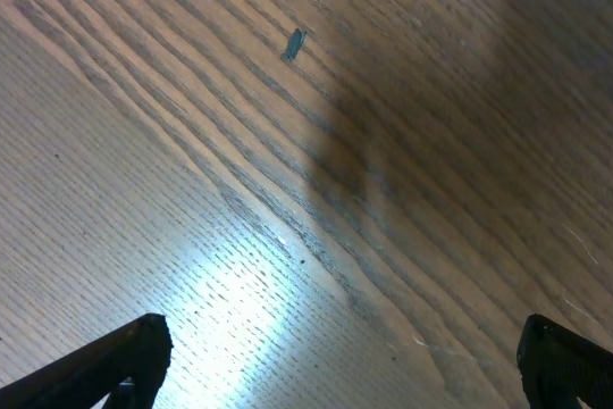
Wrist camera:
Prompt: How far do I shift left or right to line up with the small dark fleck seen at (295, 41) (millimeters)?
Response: 18 left

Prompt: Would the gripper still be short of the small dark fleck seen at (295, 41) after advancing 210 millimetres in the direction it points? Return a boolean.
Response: False

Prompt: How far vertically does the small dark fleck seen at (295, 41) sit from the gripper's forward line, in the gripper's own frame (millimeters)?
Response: 66 up

